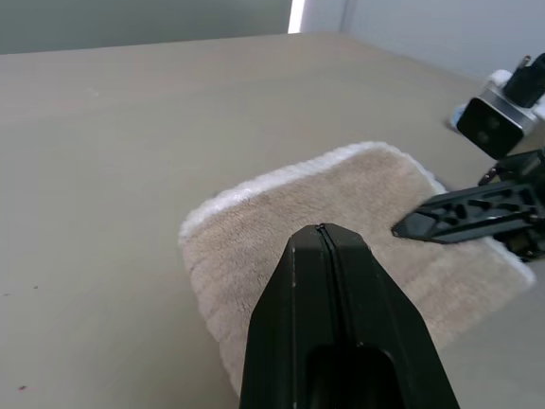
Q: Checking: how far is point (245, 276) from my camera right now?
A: Approx. 0.133 m.
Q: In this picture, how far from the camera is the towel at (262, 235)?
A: Approx. 0.137 m.
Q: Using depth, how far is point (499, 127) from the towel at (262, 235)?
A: Approx. 0.158 m.
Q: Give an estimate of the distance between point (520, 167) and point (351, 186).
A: Approx. 0.107 m.
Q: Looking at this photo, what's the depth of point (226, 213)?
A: Approx. 0.136 m.
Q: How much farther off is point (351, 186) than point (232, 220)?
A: Approx. 0.023 m.
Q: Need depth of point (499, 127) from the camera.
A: Approx. 0.207 m.
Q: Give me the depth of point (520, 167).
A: Approx. 0.196 m.
